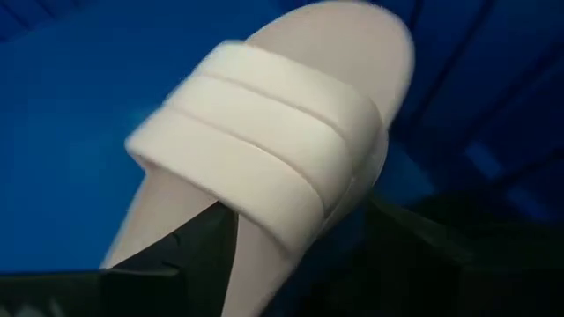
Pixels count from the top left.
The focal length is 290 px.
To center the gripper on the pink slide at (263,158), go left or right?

Left.

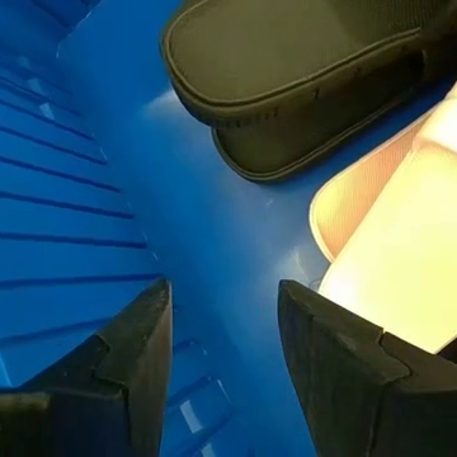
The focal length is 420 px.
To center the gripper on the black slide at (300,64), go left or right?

Right.

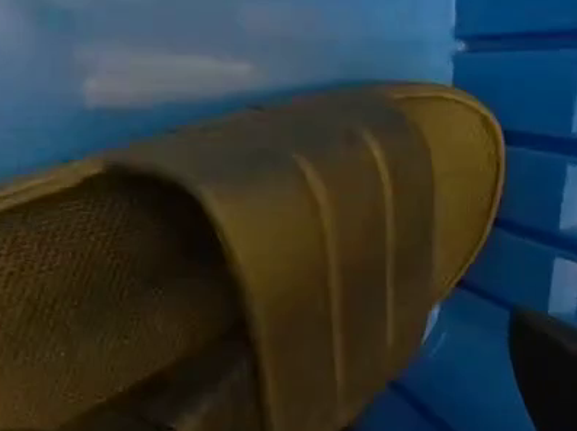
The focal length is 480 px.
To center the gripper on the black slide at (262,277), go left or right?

Left.

